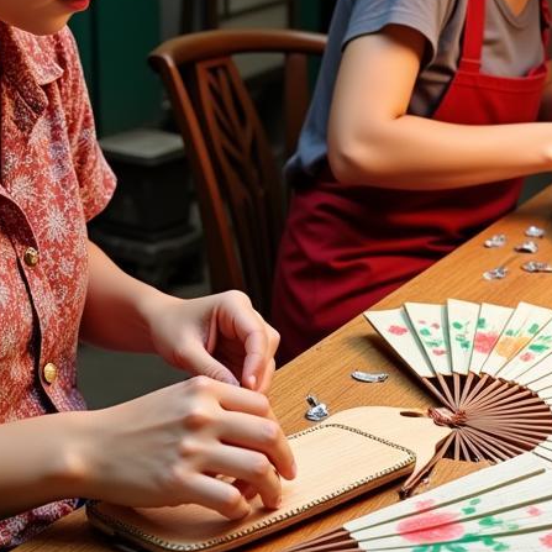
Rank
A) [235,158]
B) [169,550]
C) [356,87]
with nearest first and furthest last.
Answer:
1. [169,550]
2. [356,87]
3. [235,158]

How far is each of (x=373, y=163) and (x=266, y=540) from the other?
93cm

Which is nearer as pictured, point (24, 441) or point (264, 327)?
point (24, 441)

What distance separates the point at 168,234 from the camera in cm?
419

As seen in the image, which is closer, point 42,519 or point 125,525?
point 125,525

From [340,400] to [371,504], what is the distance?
0.21 meters

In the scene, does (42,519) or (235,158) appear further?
(235,158)

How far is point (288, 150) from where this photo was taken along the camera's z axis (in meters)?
2.43

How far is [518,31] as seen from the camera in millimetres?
2160

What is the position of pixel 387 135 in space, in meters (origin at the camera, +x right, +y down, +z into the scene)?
(0.15, -0.19, 1.91)

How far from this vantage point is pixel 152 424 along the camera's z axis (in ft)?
3.43

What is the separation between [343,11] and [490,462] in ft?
3.58

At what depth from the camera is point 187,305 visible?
1.40 metres

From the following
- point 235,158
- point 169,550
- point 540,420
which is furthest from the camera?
point 235,158

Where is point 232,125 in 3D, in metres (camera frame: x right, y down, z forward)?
(-0.07, -0.24, 2.27)

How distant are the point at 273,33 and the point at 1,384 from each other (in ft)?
4.14

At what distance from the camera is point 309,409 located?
1.30 m

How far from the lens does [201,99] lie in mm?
2216

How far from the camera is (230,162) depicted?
2.29 meters

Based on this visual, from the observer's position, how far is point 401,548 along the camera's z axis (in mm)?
983

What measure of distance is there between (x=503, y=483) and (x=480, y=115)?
112 cm

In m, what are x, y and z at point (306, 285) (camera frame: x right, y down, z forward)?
(0.05, 0.01, 2.13)

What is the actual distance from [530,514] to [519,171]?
0.97 metres
